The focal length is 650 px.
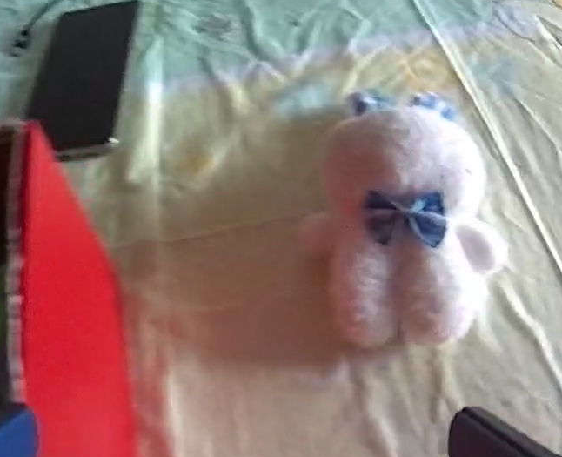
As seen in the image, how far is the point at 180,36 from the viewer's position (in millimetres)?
469

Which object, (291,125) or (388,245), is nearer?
(388,245)

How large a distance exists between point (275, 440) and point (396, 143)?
0.15 meters

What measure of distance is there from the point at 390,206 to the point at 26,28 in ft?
1.21

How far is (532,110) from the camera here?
38.7cm

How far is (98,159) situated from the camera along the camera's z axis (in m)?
0.40

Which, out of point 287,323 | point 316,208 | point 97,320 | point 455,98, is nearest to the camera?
point 97,320

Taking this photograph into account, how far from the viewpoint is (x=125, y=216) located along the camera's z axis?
0.37 metres

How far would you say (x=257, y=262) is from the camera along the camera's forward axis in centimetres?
34.4

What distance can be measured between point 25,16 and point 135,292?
0.32 m

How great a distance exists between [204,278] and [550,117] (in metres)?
0.24

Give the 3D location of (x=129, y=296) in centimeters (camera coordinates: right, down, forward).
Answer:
(-8.1, 3.6, 33.8)

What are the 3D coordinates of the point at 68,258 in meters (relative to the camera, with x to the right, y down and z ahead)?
(-0.085, 0.012, 0.250)

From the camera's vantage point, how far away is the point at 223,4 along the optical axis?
19.11 inches

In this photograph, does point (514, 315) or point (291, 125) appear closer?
point (514, 315)

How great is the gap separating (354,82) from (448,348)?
19.1cm

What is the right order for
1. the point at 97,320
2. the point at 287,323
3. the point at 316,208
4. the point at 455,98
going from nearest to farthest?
the point at 97,320, the point at 287,323, the point at 316,208, the point at 455,98

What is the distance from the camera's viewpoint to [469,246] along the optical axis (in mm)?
301

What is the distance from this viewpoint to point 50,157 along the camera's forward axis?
0.25 m

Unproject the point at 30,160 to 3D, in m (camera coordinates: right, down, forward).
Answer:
(-0.093, -0.026, 0.230)

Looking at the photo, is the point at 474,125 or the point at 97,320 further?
the point at 474,125

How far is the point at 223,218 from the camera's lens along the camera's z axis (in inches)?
14.28

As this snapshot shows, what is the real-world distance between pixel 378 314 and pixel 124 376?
124 mm
